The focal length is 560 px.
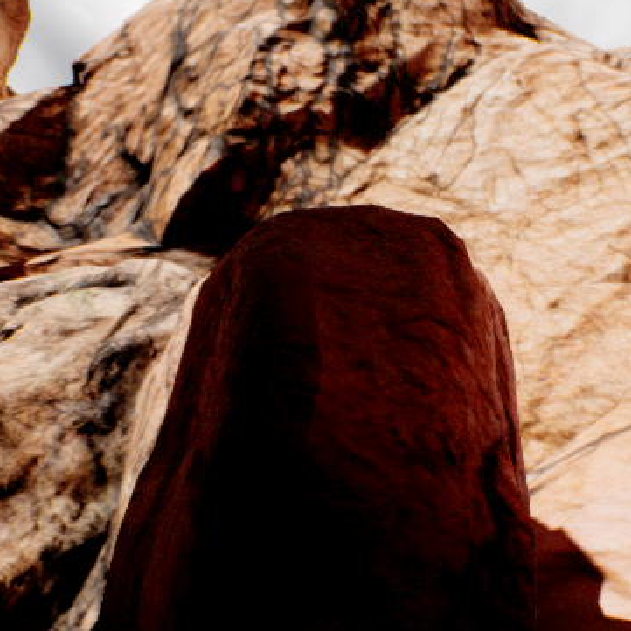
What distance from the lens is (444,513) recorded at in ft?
6.73

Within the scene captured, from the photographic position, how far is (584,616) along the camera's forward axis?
381 cm

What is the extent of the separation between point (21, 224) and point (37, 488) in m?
18.2

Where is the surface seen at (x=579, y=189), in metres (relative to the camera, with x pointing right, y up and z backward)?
(7.24, 3.41, -14.82)

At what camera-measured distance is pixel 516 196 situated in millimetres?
15491

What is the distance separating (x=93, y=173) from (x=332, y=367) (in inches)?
870

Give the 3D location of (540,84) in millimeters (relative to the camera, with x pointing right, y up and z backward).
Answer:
(7551, 7591, -18507)

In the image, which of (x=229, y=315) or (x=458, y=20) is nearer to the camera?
(x=229, y=315)

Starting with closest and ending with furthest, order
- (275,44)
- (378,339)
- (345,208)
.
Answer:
(378,339), (345,208), (275,44)

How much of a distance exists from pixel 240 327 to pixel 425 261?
120 cm

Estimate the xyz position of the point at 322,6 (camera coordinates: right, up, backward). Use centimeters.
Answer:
(40, 1046, -2031)

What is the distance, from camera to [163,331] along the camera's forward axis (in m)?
6.10

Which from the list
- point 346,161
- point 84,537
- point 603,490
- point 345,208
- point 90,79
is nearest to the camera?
point 345,208

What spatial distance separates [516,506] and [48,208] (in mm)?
22556

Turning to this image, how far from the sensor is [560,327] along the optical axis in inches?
412

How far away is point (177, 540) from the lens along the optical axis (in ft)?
7.83

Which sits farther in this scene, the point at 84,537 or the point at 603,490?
the point at 603,490

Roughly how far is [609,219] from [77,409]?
12569mm

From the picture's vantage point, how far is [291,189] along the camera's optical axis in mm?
16593

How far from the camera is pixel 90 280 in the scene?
7.69 m

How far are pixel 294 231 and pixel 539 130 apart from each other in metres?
16.3

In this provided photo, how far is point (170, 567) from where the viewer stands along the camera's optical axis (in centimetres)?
236
